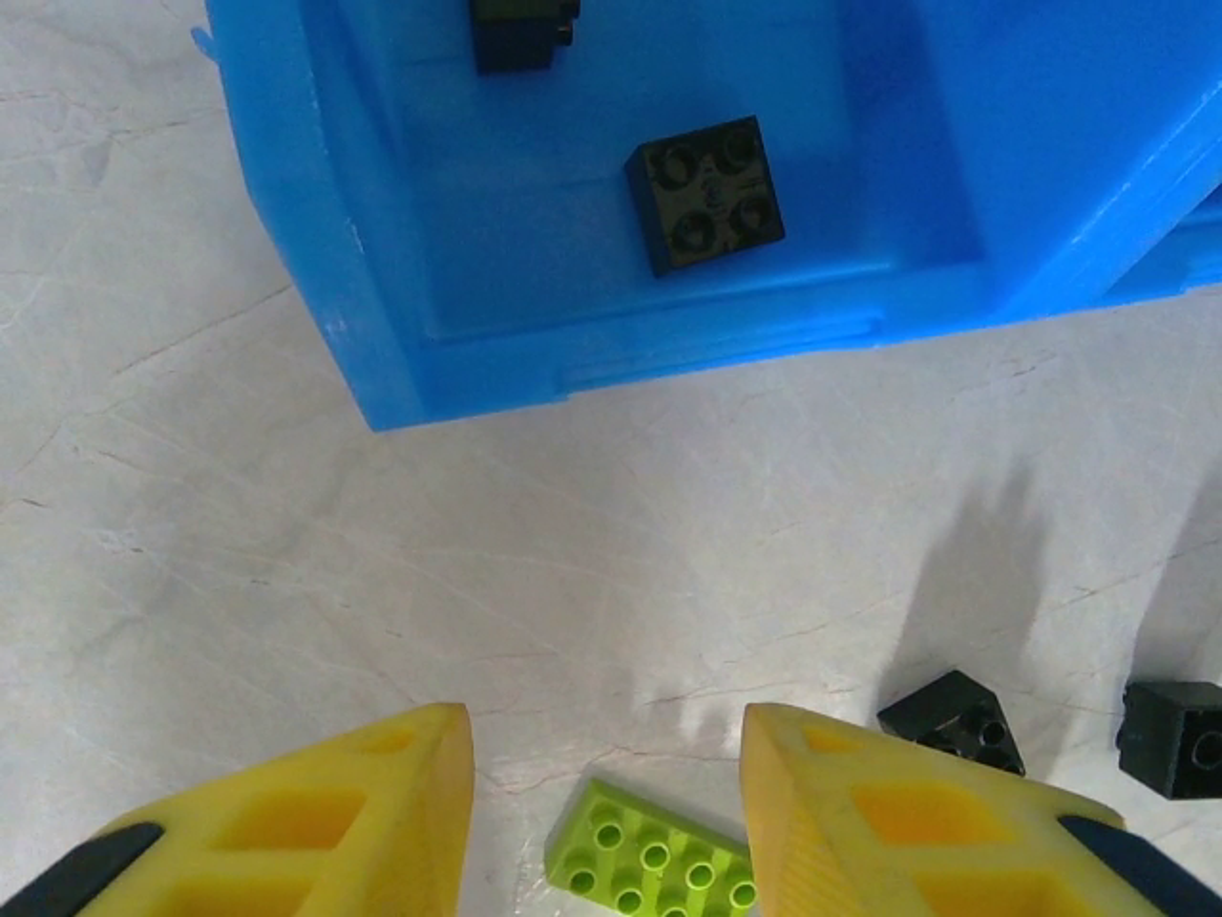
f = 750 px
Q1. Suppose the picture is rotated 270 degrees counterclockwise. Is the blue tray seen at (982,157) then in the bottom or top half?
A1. bottom

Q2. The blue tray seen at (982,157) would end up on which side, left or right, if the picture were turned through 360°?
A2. right

